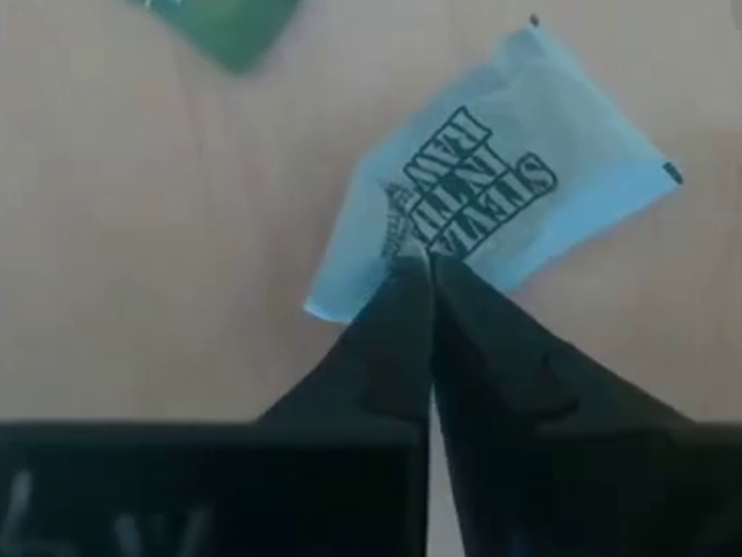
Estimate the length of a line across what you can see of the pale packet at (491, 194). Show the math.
True span ≈ 5.3 cm
Edge pixels: (338, 321), (608, 98)
Apparent span = √((608 − 338)² + (321 − 98)²) = 350 px
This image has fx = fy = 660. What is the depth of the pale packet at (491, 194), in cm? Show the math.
Distance from the camera = focal length × true span ÷ apparent span = 660 × 5.3 ÷ 350 = 10.0 cm
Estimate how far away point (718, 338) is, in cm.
9.8
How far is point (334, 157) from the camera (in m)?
0.097
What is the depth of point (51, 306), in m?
0.096
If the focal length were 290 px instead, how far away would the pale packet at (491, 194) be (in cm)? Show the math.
Distance from the camera = focal length × true span ÷ apparent span = 290 × 5.3 ÷ 350 = 4.4 cm
